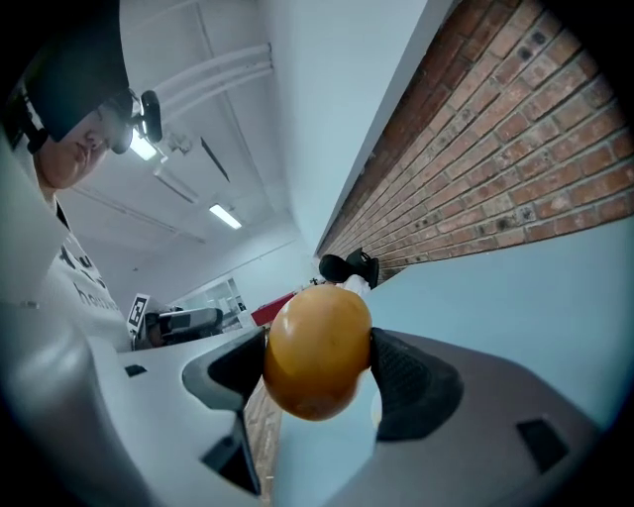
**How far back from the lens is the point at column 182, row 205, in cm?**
233.3 centimeters

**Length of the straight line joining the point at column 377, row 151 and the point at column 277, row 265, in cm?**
380.8 centimeters

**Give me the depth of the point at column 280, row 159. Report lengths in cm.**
235.0 centimeters

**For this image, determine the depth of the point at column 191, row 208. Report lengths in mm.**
2549 millimeters

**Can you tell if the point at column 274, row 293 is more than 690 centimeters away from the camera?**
no

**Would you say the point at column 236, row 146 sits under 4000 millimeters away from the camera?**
yes

